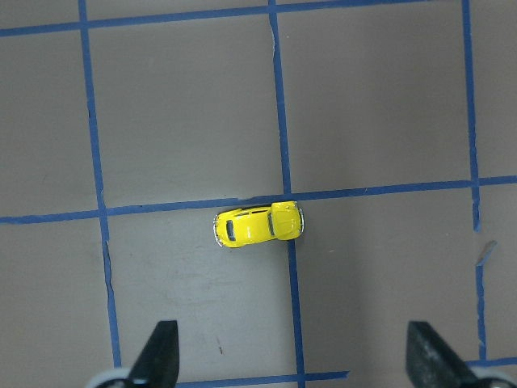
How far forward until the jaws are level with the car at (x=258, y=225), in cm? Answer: Close to 28.4 cm.
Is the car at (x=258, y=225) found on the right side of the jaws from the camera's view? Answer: No.
